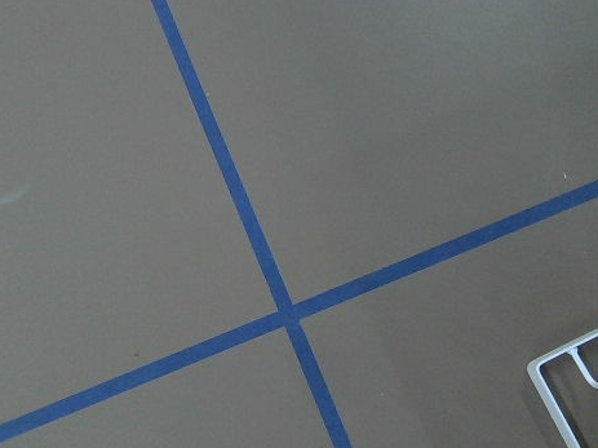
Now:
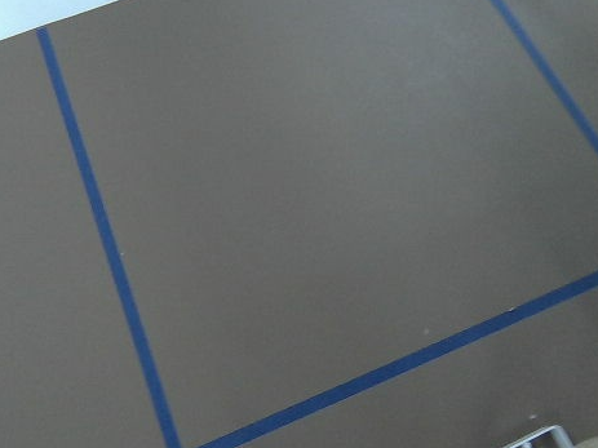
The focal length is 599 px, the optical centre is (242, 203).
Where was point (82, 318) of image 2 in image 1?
[170, 162]
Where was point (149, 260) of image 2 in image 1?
[242, 99]
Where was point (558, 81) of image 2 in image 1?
out of view
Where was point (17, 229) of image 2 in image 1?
[90, 66]
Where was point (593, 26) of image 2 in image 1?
out of view
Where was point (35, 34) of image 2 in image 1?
out of view
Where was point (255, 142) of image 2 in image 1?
out of view
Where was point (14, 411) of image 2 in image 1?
[102, 261]
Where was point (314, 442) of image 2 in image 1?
[440, 293]
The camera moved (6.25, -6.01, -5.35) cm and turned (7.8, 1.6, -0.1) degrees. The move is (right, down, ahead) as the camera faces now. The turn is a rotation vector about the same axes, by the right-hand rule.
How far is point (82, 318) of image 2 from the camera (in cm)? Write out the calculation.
Same point in image 1: (170, 162)
Lens distortion: small
With the camera's turn undone = (170, 162) rotated by (-7.8, -1.6, 0.1) degrees = (153, 244)
Shift in y = 244 - 318 = -74 px
Pixels from centre = 244 - 203 = 41 px
Depth = (focal length * move down - pixels from centre * move ahead) / shift = (599 * (-6.01) - 41 * (-5.35)) / (-74) = (-3599.99 - (-219.35)) / (-74) = -3380.64 / (-74) = 45.7 cm
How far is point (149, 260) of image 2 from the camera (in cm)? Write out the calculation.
Same point in image 1: (242, 99)
Lens distortion: small
With the camera's turn undone = (242, 99) rotated by (-7.8, -1.6, 0.1) degrees = (225, 182)
Shift in y = 182 - 260 = -78 px
Pixels from centre = 182 - 203 = -21 px
Depth = (focal length * move down - pixels from centre * move ahead) / shift = (599 * (-6.01) - (-21) * (-5.35)) / (-78) = (-3599.99 - 112.35) / (-78) = -3712.34 / (-78) = 47.6 cm
